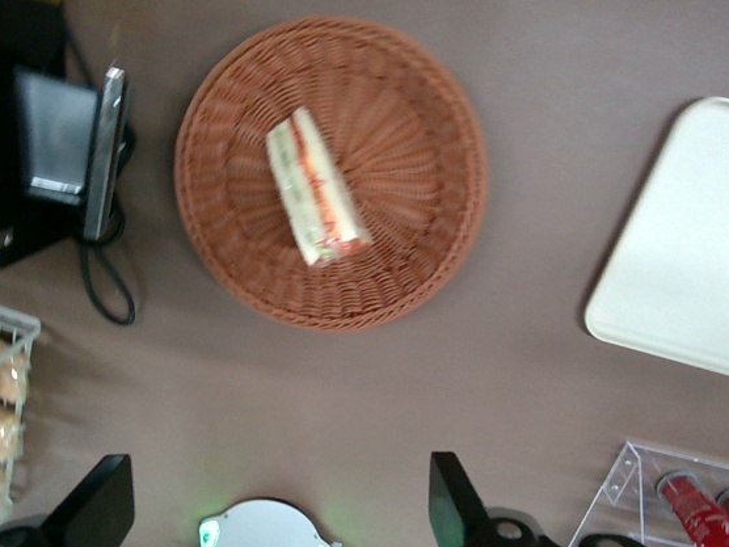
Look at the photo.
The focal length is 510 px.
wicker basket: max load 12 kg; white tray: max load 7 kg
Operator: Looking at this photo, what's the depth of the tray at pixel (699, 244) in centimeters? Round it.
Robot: 55cm
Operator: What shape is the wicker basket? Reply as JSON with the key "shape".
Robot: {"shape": "round"}
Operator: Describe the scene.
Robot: A round brown wicker basket holding a wrapped sandwich sits on a grey-brown surface. A white tray with rounded corners is on the right, with a clear container holding red items below it. Dark equipment with a black cable is at the upper left, and two black gripper fingers show at the bottom.
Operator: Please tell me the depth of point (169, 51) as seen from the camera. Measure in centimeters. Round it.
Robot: 50cm
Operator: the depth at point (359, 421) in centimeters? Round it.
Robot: 63cm
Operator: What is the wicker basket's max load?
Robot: 12 kg
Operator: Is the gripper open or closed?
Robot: The gripper is open, with its two black fingers spread apart.
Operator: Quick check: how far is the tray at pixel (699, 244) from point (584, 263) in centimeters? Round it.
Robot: 12cm
